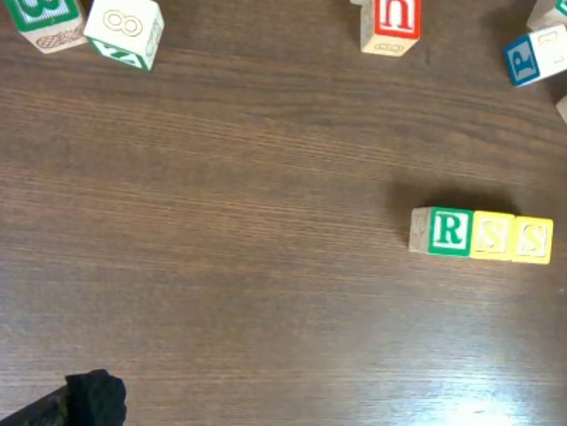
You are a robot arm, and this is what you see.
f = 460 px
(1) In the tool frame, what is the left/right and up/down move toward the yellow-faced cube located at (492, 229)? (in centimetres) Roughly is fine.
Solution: 9cm to the right, 6cm down.
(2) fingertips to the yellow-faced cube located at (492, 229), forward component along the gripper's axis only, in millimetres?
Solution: Around 199mm.
